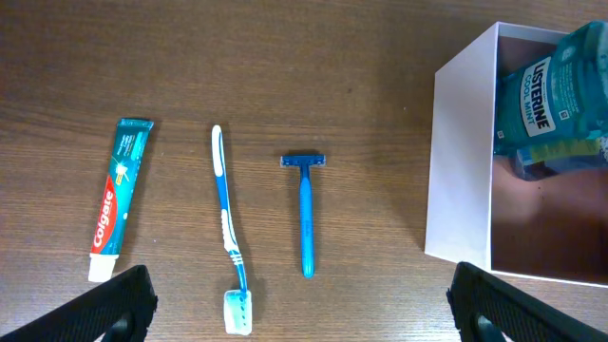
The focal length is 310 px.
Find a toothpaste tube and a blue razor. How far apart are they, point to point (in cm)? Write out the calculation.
Toothpaste tube: at (134, 128), depth ≈ 28.3 cm
Blue razor: at (309, 161), depth ≈ 29.4 cm
Gap across the image ≈ 16.4 cm
Depth gap = 29.4 - 28.3 = 1.1 cm
Total distance = √(gap across the image² + depth gap²) = √(16.4² + 1.1²) = 16.4 cm
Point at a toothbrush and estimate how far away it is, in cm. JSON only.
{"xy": [237, 297], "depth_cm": 27.2}
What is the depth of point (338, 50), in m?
0.323
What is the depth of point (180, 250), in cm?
28.2
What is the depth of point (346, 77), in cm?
32.0
